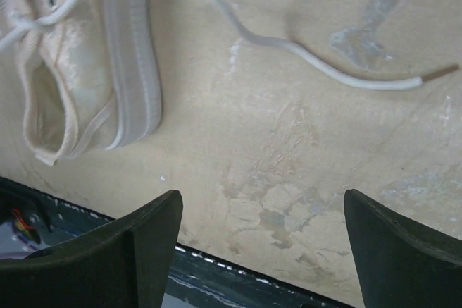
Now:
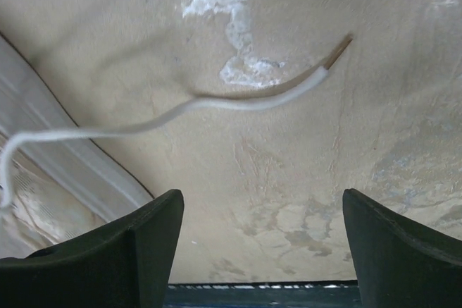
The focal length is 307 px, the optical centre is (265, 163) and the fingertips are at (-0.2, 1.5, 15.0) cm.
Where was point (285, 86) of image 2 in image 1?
[376, 76]
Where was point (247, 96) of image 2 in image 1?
[338, 67]
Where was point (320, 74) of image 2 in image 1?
[416, 82]
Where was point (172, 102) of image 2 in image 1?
[268, 33]
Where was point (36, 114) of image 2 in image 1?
out of view
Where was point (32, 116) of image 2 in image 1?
out of view
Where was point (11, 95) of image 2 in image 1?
out of view
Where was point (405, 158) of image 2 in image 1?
[418, 189]
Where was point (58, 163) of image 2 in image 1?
[117, 20]
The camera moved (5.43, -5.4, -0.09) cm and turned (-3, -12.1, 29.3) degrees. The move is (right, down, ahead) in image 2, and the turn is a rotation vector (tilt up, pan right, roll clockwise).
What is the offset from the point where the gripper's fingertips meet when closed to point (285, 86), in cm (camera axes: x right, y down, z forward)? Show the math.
In image 1: (376, 76)
Lens distortion: small
With the camera's turn undone = (376, 76) rotated by (3, 12.1, -29.3) degrees = (386, -15)
Disparity in x = 386 − 285 = 101 px
Pixels from centre = 386 − 265 = 121 px
Depth = (focal length × move right − pixels from centre × move ahead) ÷ disparity = (307 × 5.43 − 121 × (-0.09)) ÷ 101 = (1667.01 − (-10.89)) ÷ 101 = 1677.9 ÷ 101 = 16.6 cm
Right of the camera = (x − centre x) × depth ÷ focal length = (285 − 265) × 16.6 ÷ 307 = 1.1 cm
Down from the camera = (y − centre y) × depth ÷ focal length = (86 − 163) × 16.6 ÷ 307 = -4.2 cm
Offset = (right, down, depth) − fingertips = (1.1, -4.2, 16.6) − (-0.2, 1.5, 15.0) = (1.3, -5.7, 1.6) cm
Between the fingers? no
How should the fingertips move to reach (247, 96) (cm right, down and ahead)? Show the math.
In image 1: (338, 67)
Lens distortion: small
With the camera's turn undone = (338, 67) rotated by (3, 12.1, -29.3) degrees = (343, 1)
Disparity in x = 343 − 247 = 96 px
Pixels from centre = 343 − 265 = 78 px
Depth = (focal length × move right − pixels from centre × move ahead) ÷ disparity = (307 × 5.43 − 78 × (-0.09)) ÷ 96 = (1667.01 − (-7.02)) ÷ 96 = 1674.03 ÷ 96 = 17.4 cm
Right of the camera = (x − centre x) × depth ÷ focal length = (247 − 265) × 17.4 ÷ 307 = -1.0 cm
Down from the camera = (y − centre y) × depth ÷ focal length = (96 − 163) × 17.4 ÷ 307 = -3.8 cm
Offset = (right, down, depth) − fingertips = (-1.0, -3.8, 17.4) − (-0.2, 1.5, 15.0) = (-0.8, -5.3, 2.4) cm
Between the fingers? no
